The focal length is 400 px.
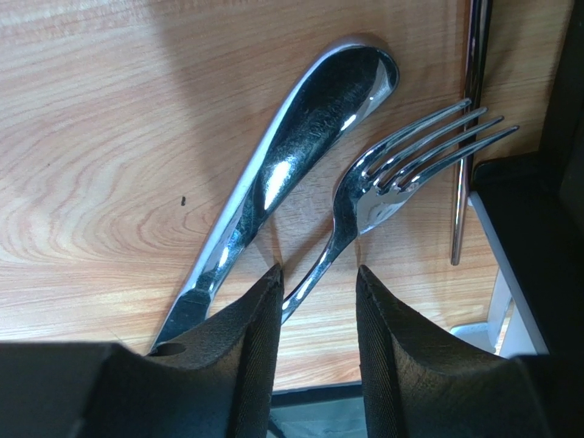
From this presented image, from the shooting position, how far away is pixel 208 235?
13.2 cm

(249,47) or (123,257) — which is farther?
(123,257)

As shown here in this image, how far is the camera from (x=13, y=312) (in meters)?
0.168

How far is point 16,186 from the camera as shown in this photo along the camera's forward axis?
0.379 ft

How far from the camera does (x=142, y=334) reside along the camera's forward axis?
18.8 centimetres

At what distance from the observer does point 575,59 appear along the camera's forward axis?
8.0 centimetres

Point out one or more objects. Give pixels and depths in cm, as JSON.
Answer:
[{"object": "silver fork", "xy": [401, 174], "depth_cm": 10.8}, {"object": "silver knife", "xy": [292, 155], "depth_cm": 10.3}]

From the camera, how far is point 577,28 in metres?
0.077

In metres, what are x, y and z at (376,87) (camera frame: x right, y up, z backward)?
(0.019, 0.030, -0.089)

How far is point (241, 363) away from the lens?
6.6cm

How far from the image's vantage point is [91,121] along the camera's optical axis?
100mm

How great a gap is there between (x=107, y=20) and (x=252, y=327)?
7.0cm

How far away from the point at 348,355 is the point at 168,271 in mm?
116

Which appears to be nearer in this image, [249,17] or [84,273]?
[249,17]

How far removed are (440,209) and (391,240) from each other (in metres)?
0.021

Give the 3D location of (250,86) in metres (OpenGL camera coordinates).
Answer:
(-0.009, 0.031, -0.093)

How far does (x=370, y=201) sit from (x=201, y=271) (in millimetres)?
67

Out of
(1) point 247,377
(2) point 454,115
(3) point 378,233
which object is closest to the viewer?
(1) point 247,377
